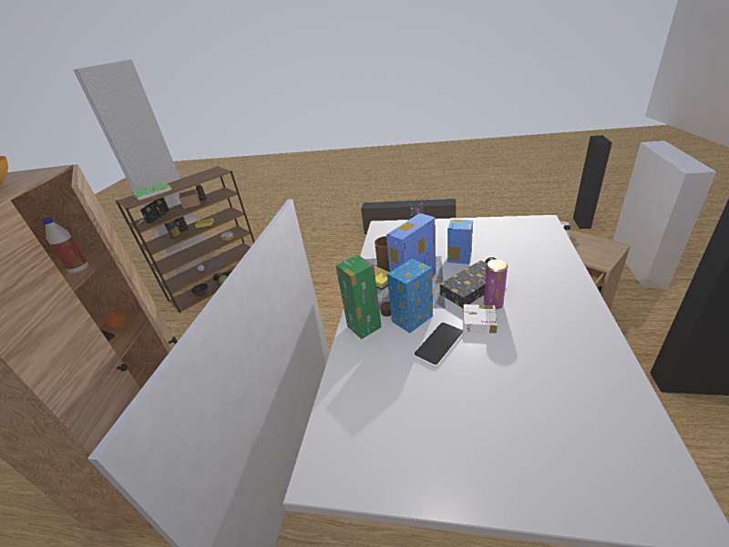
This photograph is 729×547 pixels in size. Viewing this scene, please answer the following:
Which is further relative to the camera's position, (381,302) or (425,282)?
(381,302)

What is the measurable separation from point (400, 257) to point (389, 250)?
4.1 cm

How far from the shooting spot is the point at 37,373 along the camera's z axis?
41.29 inches

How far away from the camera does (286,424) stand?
4.926 feet

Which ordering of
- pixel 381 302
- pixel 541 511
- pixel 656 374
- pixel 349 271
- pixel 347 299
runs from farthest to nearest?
pixel 656 374 → pixel 381 302 → pixel 347 299 → pixel 349 271 → pixel 541 511

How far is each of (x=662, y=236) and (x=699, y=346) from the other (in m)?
0.81

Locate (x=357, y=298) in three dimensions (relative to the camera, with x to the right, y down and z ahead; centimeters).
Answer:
(-1.7, 6.2, 92.9)

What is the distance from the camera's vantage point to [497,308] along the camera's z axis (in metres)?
1.03

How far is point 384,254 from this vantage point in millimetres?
1207

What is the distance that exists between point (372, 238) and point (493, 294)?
0.57m

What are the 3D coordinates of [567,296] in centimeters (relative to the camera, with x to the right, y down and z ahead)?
(55.9, 6.4, 104.3)

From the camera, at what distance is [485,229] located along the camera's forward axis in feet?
4.59

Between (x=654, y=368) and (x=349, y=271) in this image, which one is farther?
(x=654, y=368)

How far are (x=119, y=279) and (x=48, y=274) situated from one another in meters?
0.40

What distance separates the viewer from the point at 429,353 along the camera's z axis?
92.2cm

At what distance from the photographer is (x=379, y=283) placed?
115.9cm

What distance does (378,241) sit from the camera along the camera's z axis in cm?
124.6
